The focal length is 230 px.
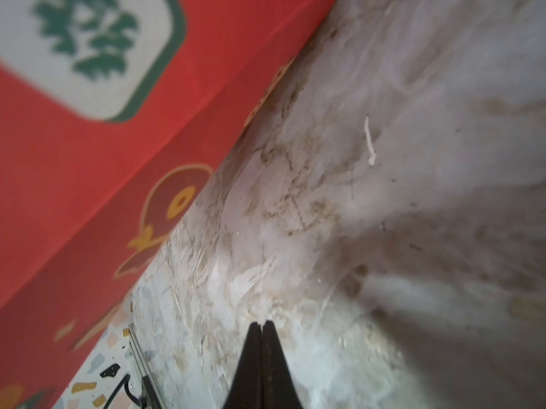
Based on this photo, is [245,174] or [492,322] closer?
[492,322]

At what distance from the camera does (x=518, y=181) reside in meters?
0.065

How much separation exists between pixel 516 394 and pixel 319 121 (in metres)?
0.107

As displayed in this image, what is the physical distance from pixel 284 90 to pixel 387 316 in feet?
0.372

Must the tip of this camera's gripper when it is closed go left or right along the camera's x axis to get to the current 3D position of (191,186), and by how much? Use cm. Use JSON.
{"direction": "left", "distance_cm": 3.1}

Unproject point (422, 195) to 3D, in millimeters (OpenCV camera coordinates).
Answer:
(51, -3, 81)

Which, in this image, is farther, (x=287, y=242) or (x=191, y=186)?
(x=287, y=242)

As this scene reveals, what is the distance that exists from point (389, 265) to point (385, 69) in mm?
69

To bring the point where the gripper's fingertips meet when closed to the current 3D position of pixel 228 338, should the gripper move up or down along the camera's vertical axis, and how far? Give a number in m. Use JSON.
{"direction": "down", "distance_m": 0.053}

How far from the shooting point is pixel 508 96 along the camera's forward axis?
0.214 feet

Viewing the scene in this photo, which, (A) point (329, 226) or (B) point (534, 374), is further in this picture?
(A) point (329, 226)

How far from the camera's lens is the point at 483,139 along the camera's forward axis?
0.069m

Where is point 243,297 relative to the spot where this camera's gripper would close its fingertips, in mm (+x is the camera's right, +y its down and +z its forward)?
(-18, 14, 73)

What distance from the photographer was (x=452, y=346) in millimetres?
77

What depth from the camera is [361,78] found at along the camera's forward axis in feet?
0.313

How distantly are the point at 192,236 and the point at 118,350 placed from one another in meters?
0.589

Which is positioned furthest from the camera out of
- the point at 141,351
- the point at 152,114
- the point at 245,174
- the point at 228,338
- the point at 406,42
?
the point at 141,351

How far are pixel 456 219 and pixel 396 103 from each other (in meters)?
0.042

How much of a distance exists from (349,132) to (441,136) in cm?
3.3

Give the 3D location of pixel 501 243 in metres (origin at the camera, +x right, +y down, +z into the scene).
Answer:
(0.064, 0.010, 0.067)

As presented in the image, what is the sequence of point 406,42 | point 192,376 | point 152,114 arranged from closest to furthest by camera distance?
1. point 152,114
2. point 406,42
3. point 192,376

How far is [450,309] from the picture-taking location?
0.251 feet

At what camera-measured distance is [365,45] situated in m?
0.094

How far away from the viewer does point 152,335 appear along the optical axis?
401mm

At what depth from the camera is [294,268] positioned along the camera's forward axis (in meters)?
0.128

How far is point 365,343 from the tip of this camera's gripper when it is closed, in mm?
43

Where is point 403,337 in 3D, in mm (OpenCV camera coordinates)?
(48, 46, 87)
